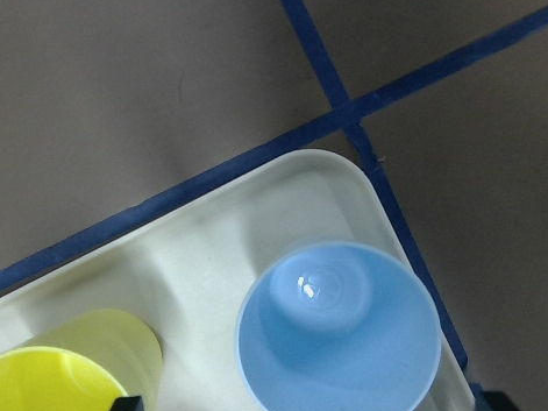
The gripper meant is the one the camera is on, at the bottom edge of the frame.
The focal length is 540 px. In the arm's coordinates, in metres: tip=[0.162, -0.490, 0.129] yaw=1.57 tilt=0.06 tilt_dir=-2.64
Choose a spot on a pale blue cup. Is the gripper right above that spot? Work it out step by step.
Pale blue cup: pixel (339, 341)
Going straight down, the gripper lands at: (296, 309)
Offset right in the picture ~ 0.022 m
Offset up in the picture ~ -0.015 m
Picture right, in the arm's axes = (cos(yaw), sin(yaw)) = (cos(1.57), sin(1.57)) = (0.001, 1.000)
Picture up, in the arm's axes = (-sin(yaw), cos(yaw)) = (-1.000, 0.001)
Move = offset right * picture right + offset up * picture up = 0.022 * (0.001, 1.000) + (-0.015) * (-1.000, 0.001) = (0.015, 0.022) m
Target = tip + move = (0.162, -0.490) + (0.015, 0.022) = (0.177, -0.468) m
Length of the move = sqrt(0.015**2 + 0.022**2) = 0.027 m
Lined up (within 0.02 m)? 0.027 >= 0.02, so no
